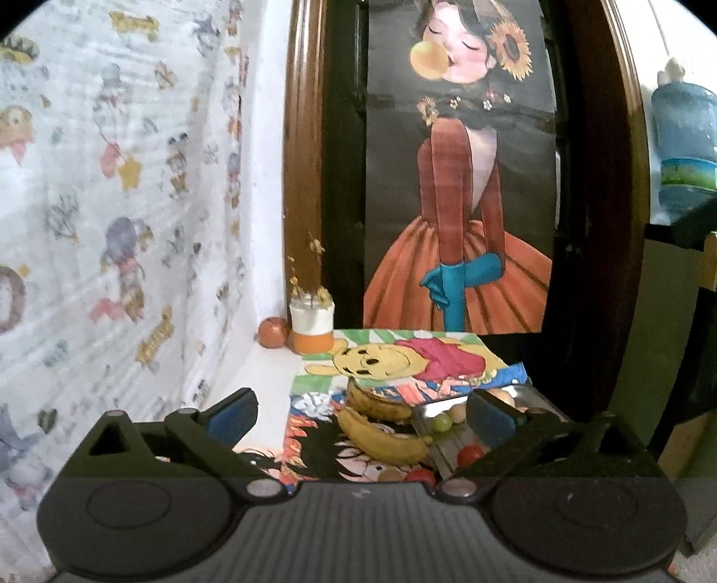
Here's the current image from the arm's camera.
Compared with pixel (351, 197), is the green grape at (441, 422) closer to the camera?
yep
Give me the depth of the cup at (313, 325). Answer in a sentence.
The cup at (313, 325) sits 60.2 centimetres from the camera.
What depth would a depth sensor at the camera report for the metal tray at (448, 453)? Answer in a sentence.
Relative to the camera, the metal tray at (448, 453) sits at a depth of 35.7 centimetres.
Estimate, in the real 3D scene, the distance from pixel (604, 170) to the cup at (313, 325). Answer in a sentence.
The distance separating pixel (604, 170) and the cup at (313, 325) is roughly 95.7 centimetres.
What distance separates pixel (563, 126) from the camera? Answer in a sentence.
The camera sees pixel (563, 126) at a depth of 80.3 centimetres.
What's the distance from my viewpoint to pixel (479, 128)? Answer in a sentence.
The estimated depth of pixel (479, 128) from the camera is 80.5 centimetres.
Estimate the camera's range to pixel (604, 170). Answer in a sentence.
Measured from the camera, pixel (604, 170) is 74.4 centimetres away.
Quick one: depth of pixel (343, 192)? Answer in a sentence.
In this image, the depth of pixel (343, 192) is roughly 84.7 centimetres.
